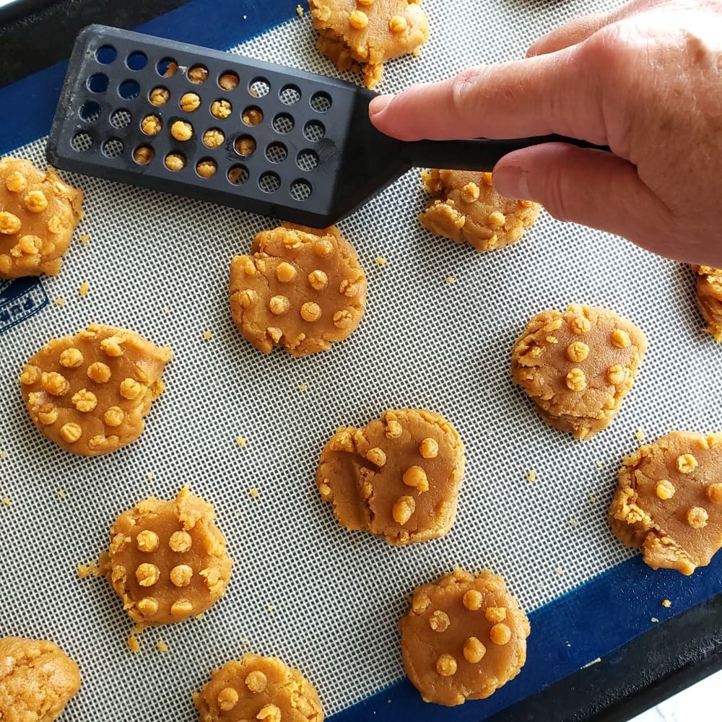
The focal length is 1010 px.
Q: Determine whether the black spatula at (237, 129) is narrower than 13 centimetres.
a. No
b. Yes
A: b. Yes
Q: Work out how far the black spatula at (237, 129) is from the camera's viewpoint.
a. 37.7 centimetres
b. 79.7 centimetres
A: a. 37.7 centimetres
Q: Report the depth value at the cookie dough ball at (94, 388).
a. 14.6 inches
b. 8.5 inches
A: a. 14.6 inches
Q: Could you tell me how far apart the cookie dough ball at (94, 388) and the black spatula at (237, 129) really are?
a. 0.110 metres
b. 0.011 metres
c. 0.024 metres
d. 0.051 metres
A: a. 0.110 metres
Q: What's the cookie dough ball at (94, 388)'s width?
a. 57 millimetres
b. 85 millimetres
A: a. 57 millimetres
